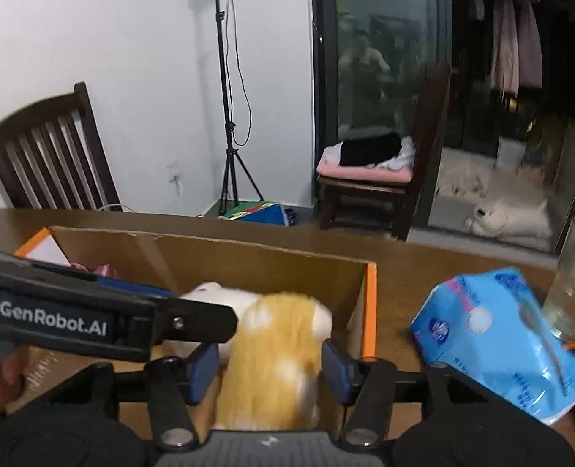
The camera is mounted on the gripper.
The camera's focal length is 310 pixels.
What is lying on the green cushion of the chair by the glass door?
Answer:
The cushion is pink, not green.
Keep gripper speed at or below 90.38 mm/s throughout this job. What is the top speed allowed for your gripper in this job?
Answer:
90.38 mm/s
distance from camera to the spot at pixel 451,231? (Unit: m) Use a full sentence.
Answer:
From where the picture was taken, the spot at pixel 451,231 is about 1.740 m away.
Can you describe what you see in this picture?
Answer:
A black gripper reaches into an open cardboard box by a crumpled yellowish object, with a shiny packet on the table and chairs, a thin stand and a glass door behind.
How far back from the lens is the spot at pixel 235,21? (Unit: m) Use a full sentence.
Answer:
The spot at pixel 235,21 lies at roughly 1.270 m from the camera.
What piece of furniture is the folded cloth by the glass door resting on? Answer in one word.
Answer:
Chair
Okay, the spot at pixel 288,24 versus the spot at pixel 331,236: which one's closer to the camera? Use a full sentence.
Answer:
Of the two, the spot at pixel 288,24 and the spot at pixel 331,236, the one nearest the camera is the spot at pixel 331,236.
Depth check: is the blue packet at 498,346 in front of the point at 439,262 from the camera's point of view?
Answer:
Yes
